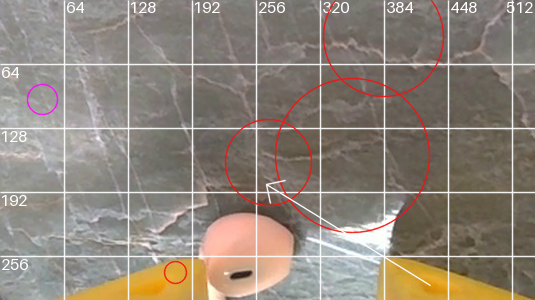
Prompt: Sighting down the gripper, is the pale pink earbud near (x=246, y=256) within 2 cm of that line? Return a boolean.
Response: true

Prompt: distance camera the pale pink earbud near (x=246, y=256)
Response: 9.6 cm

